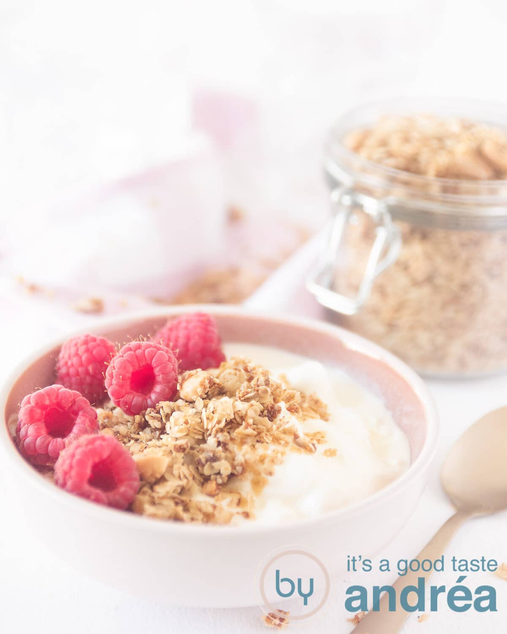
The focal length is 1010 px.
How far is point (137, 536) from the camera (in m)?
0.227
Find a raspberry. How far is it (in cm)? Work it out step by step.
Pixel: (53, 423)
Opposite edges: (20, 449), (84, 397)
Size in pixels = √((84 − 20)² + (449 − 397)²) = 82 px
True size ≈ 2.1 cm
Depth = focal length × true size ÷ size in pixels = 1010 × 2.1 ÷ 82 = 25.9 cm
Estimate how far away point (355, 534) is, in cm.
23.8
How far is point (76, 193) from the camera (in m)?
0.430
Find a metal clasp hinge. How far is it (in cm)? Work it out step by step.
Pixel: (334, 244)
Opposite edges: (334, 309), (372, 198)
Size in pixels = √((372 − 334)² + (309 − 198)²) = 117 px
True size ≈ 4.1 cm
Depth = focal length × true size ÷ size in pixels = 1010 × 4.1 ÷ 117 = 35.4 cm
